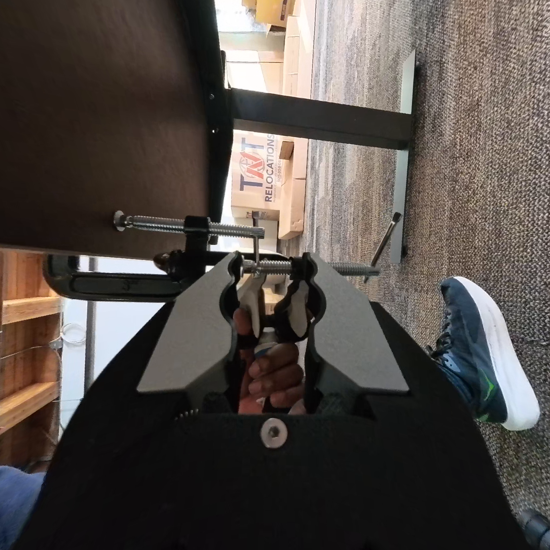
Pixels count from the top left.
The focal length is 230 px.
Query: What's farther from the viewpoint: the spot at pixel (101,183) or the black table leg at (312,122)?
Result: Probably the black table leg at (312,122).
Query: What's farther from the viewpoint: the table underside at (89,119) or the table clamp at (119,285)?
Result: Probably the table clamp.
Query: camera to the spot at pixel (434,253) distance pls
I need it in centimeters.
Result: I'd estimate 69.2 centimeters.
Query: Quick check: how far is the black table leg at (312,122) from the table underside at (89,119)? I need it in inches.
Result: It comes to 28.3 inches.
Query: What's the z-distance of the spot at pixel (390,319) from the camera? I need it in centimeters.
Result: Somewhere near 8.7 centimeters.
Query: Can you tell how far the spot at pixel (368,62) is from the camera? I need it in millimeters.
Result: I'd estimate 1125 millimeters.
